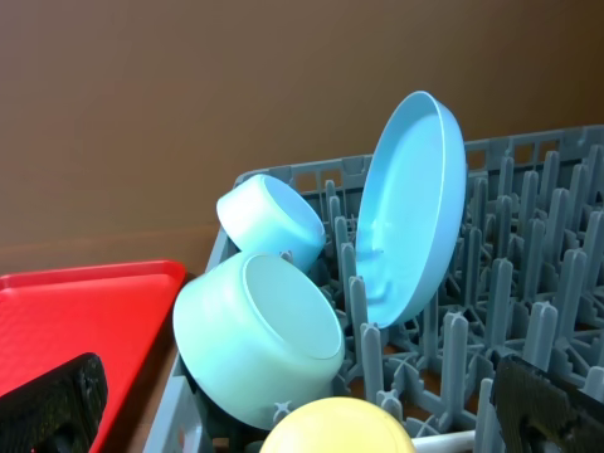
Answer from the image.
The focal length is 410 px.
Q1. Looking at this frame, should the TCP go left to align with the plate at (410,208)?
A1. No

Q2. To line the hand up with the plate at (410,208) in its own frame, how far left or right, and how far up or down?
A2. 9.5 centimetres right; 6.3 centimetres down

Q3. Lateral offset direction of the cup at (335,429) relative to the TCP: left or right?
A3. Right

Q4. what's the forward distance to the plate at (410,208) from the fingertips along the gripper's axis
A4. Approx. 25.9 centimetres

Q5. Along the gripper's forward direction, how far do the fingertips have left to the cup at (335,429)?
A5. Approx. 3.4 centimetres

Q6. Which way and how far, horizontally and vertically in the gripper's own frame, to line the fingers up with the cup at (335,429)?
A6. 1.3 centimetres right; 6.0 centimetres down

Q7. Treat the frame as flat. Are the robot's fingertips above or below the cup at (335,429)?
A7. Above

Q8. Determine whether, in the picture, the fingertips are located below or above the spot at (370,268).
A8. Below

